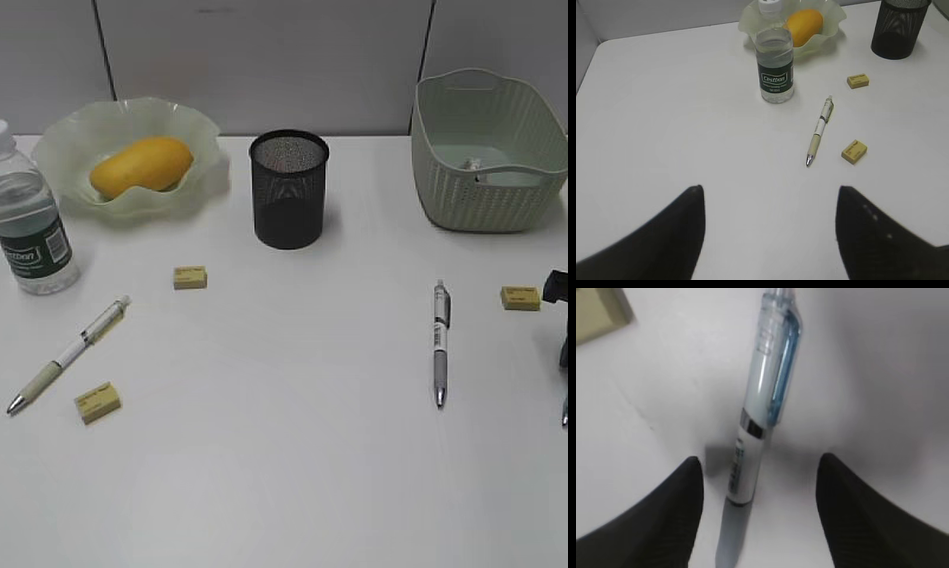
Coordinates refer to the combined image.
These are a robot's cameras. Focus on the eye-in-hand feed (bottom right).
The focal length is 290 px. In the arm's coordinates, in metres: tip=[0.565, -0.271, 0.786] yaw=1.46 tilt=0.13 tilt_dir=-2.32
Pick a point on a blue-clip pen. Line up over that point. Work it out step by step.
Blue-clip pen: at (762, 404)
Where the gripper would land: (760, 477)
Gap right in the picture ≈ 0.000 m
Gap up in the picture ≈ 0.033 m
Picture right, in the arm's axes = (cos(yaw), sin(yaw)) = (cos(1.46), sin(1.46)) = (0.111, 0.994)
Picture up, in the arm's axes = (-sin(yaw), cos(yaw)) = (-0.994, 0.111)
Move = gap right × picture right + gap up × picture up = 0.000 × (0.111, 0.994) + 0.033 × (-0.994, 0.111) = (-0.033, 0.004) m
Goal = tip + move = (0.565, -0.271) + (-0.033, 0.004) = (0.532, -0.267) m
Length of the move = √((-0.033)² + 0.004²) = 0.033 m
Already lined up (within 0.02 m)? 0.033 ≥ 0.02, so no
